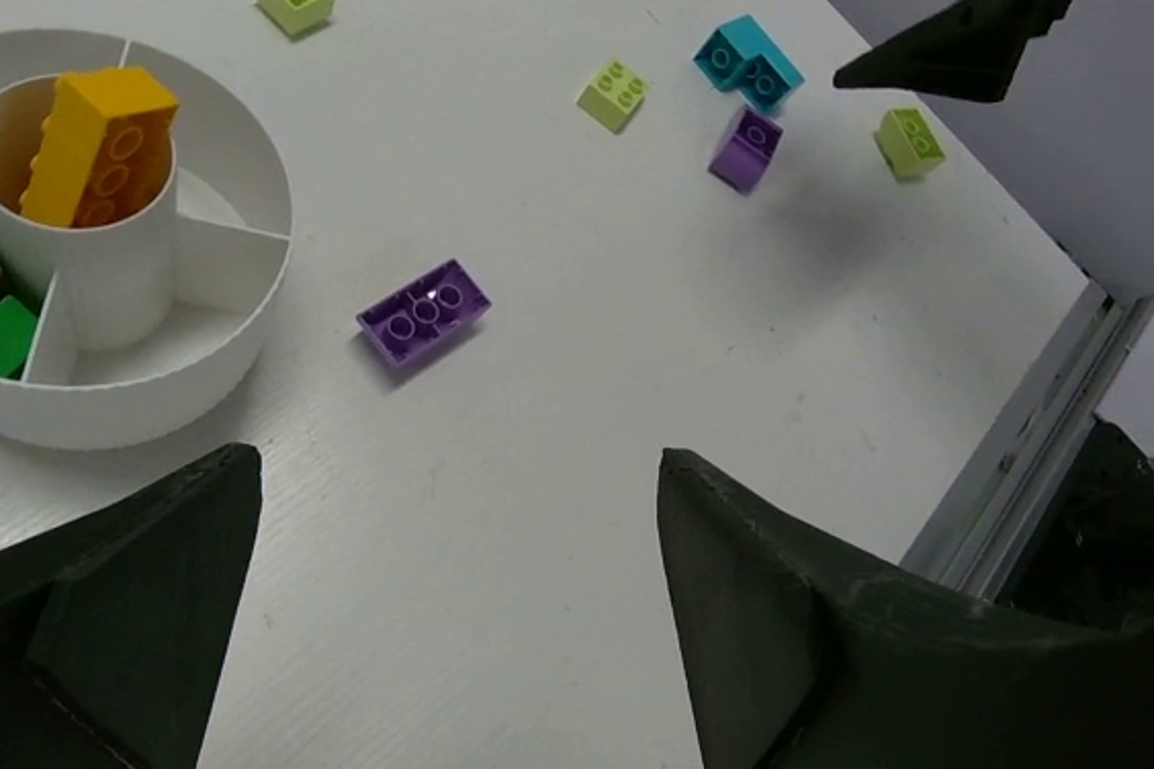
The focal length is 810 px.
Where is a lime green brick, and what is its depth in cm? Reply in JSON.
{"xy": [610, 99], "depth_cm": 50.1}
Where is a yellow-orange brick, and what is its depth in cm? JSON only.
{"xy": [101, 164], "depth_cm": 25.4}
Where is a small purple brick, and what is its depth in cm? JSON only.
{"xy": [438, 303], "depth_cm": 39.6}
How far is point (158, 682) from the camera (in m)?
0.105
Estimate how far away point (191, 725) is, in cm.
11.6
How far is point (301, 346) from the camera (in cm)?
38.7
